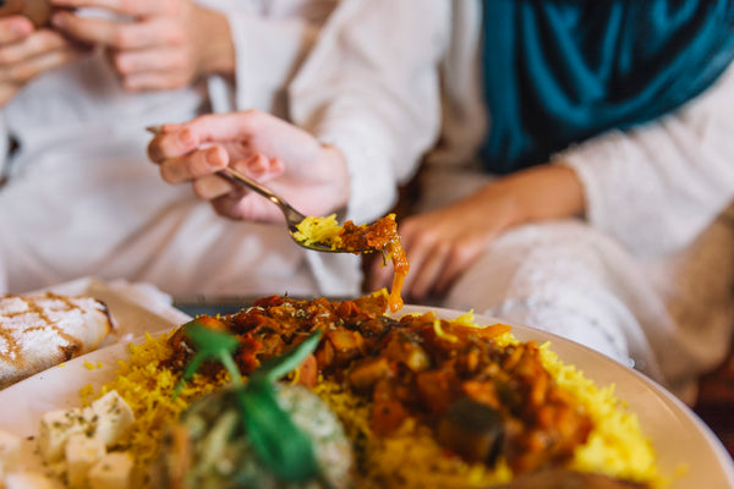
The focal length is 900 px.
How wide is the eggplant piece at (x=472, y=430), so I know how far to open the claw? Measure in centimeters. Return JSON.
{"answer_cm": 2.3}
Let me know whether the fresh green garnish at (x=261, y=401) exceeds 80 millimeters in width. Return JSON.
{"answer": false}
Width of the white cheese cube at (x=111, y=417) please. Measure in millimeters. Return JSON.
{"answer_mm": 19}
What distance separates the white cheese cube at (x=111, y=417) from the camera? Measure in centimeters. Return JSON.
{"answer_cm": 41.9}
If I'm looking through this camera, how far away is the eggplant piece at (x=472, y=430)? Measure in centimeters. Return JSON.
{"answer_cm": 36.5}
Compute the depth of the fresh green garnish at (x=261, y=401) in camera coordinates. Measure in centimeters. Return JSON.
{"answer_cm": 35.6}
